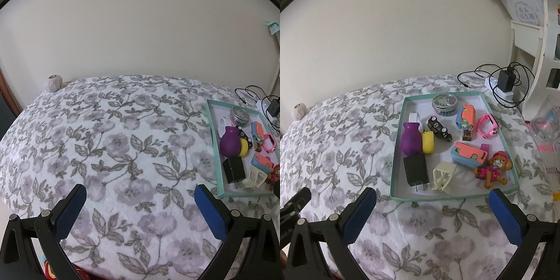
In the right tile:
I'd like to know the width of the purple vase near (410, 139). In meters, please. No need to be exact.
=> 0.04 m or so.
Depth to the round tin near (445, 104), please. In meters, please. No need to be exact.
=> Close to 0.34 m.
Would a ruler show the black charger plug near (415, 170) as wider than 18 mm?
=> Yes
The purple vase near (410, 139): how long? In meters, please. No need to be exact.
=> It measures roughly 0.07 m.
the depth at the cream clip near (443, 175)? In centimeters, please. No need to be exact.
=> Roughly 24 cm from the viewpoint.
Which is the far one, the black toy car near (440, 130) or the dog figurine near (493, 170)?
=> Farther: the black toy car
